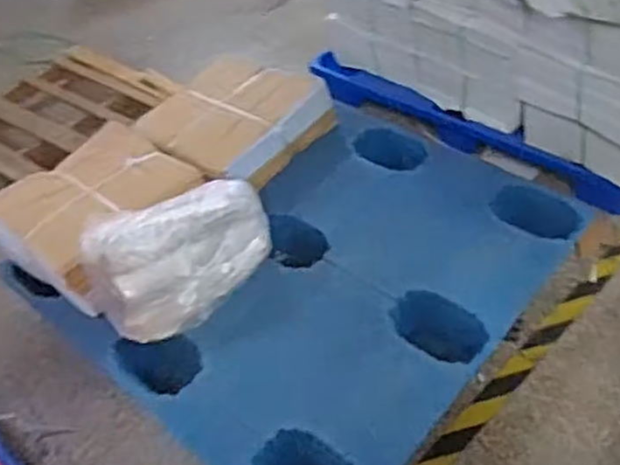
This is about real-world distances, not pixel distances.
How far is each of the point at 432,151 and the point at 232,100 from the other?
0.654 metres

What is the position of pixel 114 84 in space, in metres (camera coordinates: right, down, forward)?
(-0.740, -0.574, 2.747)

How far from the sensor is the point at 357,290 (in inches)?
64.85

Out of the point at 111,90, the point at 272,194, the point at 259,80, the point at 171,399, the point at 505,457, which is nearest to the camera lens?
the point at 505,457

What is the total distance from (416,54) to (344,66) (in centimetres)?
38.1

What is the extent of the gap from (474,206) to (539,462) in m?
0.631

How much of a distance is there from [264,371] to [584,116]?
1014mm

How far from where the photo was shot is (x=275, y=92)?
2.126 meters

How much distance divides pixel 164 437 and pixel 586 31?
4.484 feet

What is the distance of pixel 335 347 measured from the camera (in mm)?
1601

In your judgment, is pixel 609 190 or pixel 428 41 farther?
pixel 428 41

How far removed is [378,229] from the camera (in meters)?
1.760

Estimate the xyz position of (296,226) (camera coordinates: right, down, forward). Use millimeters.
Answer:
(-34, -16, 1836)

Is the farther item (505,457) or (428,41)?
(428,41)

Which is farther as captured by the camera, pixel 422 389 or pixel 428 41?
pixel 428 41

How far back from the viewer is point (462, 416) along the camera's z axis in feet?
4.993

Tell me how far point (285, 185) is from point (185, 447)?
0.736 meters

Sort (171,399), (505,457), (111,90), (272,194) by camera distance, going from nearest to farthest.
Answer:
(505,457), (171,399), (272,194), (111,90)

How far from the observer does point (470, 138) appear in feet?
6.948

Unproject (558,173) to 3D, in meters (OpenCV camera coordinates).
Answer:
(0.717, -0.169, 1.893)

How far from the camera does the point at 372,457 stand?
1.401 metres

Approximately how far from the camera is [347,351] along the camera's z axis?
159.1 cm

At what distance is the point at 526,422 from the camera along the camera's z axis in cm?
150.2
